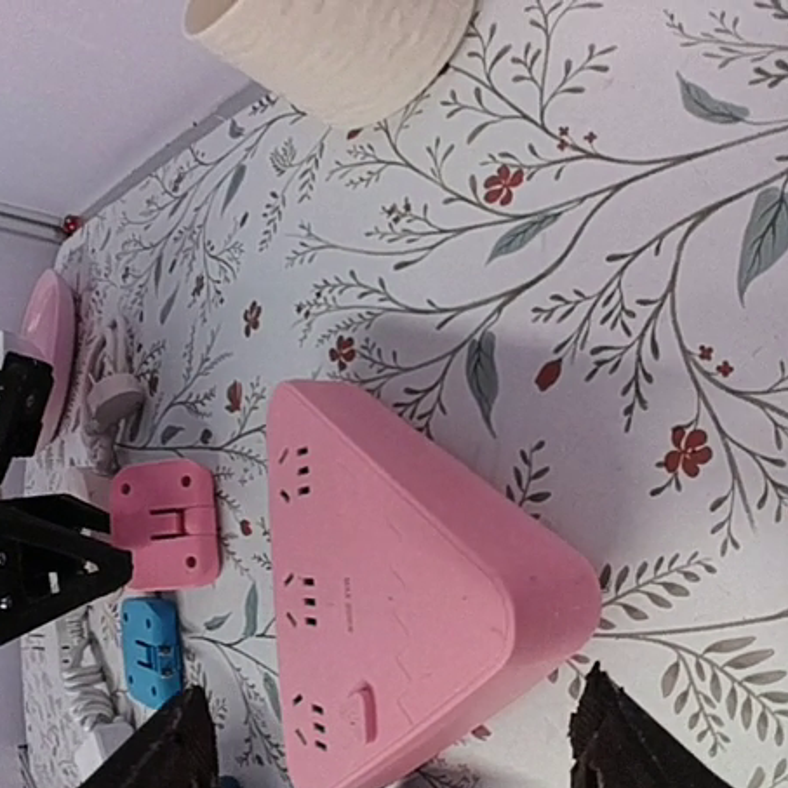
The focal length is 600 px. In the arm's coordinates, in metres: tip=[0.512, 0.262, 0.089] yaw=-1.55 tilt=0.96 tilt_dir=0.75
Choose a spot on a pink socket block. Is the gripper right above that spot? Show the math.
Pink socket block: at (162, 503)
Where the gripper would land: (498, 682)
Error right in the image ~ -0.206 m
Error up in the image ~ 0.050 m
Image right, in the arm's axes = (cos(yaw), sin(yaw)) = (cos(-1.55), sin(-1.55)) = (0.021, -1.000)
Image up, in the arm's axes = (-sin(yaw), cos(yaw)) = (1.000, 0.021)
Move = error right * image right + error up * image up = -0.206 * (0.021, -1.000) + 0.050 * (1.000, 0.021) = (0.046, 0.207) m
Target = tip + move = (0.512, 0.262) + (0.046, 0.207) = (0.558, 0.469) m
Distance to move = sqrt(0.046**2 + 0.207**2) = 0.212 m
Lined up (within 0.02 m)? 0.212 >= 0.02, so no
